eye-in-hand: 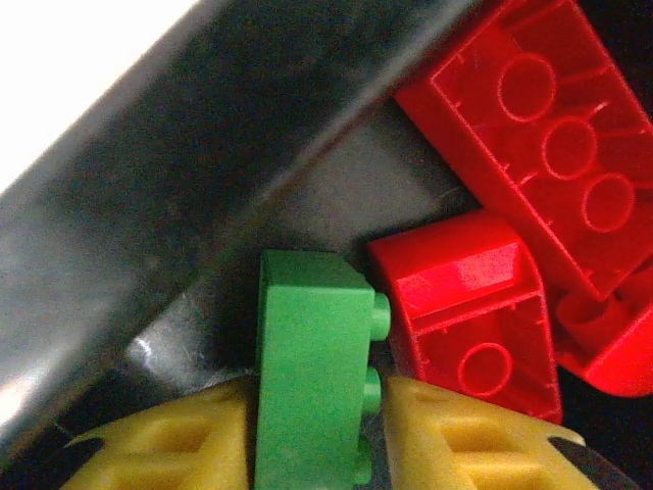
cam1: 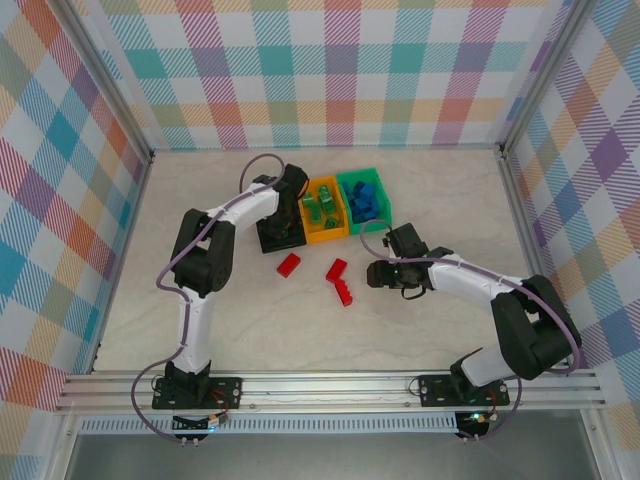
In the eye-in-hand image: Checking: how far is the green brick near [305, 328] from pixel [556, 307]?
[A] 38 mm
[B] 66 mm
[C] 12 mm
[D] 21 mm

B

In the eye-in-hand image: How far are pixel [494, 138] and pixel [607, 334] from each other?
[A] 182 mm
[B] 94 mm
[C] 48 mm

C

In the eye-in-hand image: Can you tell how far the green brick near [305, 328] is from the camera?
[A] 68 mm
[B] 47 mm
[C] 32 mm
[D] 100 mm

A

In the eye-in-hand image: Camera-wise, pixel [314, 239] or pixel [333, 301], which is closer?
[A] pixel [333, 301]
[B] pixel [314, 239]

A

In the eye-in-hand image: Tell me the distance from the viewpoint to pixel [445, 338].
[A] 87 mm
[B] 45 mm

A

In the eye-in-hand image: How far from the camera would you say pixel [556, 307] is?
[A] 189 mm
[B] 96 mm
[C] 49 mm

B

